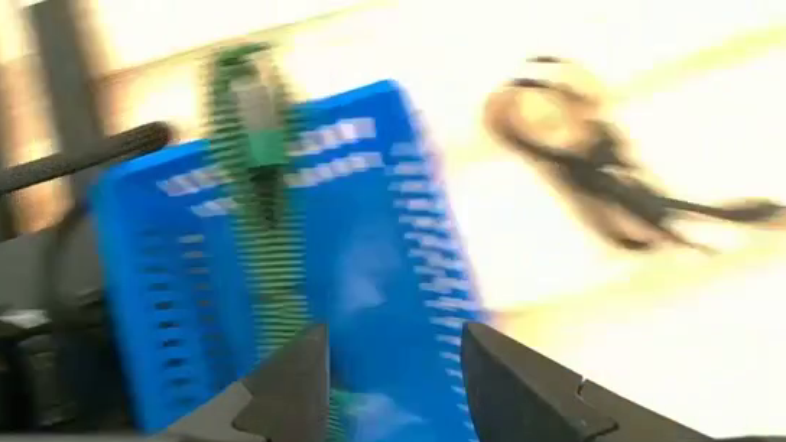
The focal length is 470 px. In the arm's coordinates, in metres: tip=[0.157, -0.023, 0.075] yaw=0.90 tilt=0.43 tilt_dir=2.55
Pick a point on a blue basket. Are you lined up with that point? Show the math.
Blue basket: pixel (367, 275)
Going straight down, the gripper lands at: (389, 326)
Error right in the picture ≈ -0.009 m
Error up in the picture ≈ 0.022 m
Picture right, in the arm's axes = (cos(yaw), sin(yaw)) = (cos(0.90), sin(0.90)) = (0.622, 0.783)
Picture up, in the arm's axes = (-sin(yaw), cos(yaw)) = (-0.783, 0.622)
Move = error right × picture right + error up × picture up = -0.009 × (0.622, 0.783) + 0.022 × (-0.783, 0.622) = (-0.023, 0.007) m
New position = tip + move = (0.157, -0.023) + (-0.023, 0.007) = (0.134, -0.016) m
Length of the move = √((-0.023)² + 0.007²) = 0.024 m
Lined up (within 0.02 m)? 0.024 ≥ 0.02, so no
